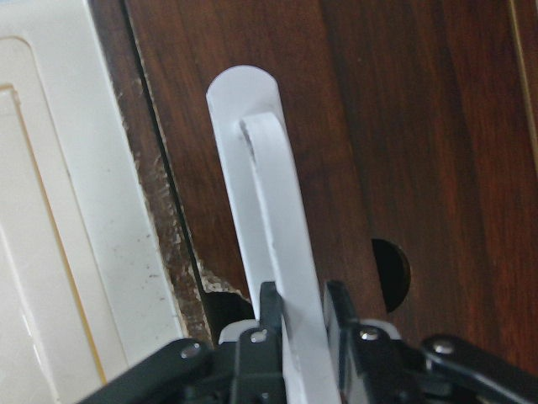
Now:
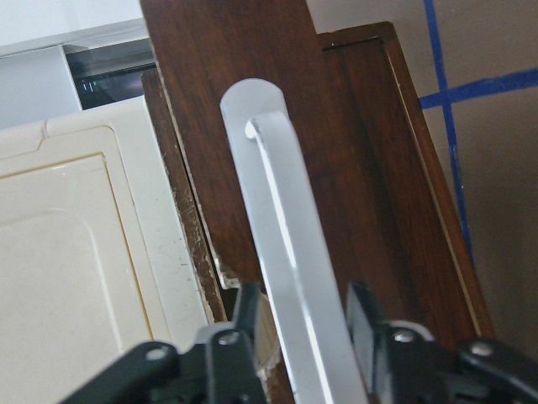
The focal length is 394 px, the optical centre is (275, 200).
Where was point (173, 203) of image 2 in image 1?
[136, 179]
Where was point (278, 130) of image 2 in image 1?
moved
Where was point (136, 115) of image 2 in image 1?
[69, 20]
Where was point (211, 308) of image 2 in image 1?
hidden
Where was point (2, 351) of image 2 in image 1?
out of view
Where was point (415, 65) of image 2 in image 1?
out of view
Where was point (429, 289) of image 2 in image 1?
[518, 316]
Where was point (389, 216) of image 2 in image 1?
[475, 209]
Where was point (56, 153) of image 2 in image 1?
out of view
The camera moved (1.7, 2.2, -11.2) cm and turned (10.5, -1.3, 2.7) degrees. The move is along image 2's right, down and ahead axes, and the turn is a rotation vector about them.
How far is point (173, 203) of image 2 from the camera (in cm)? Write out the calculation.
In image 1: (136, 179)
Lens distortion: small
Without the rotation = (136, 179) rotated by (-10.5, 1.3, -2.7) degrees = (146, 258)
Parallax in y = 258 - 203 = 55 px
Pixels from centre = 258 - 200 = 58 px
Depth = (focal length × move down - pixels from centre × move ahead) / parallax = (394 × 2.2 - 58 × (-11.2)) / 55 = (866.8 - (-649.6)) / 55 = 1516.4 / 55 = 27.6 cm
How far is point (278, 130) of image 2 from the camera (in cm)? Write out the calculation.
In image 1: it moved, so can't triangulate
Estimated depth ≈ 15.2 cm
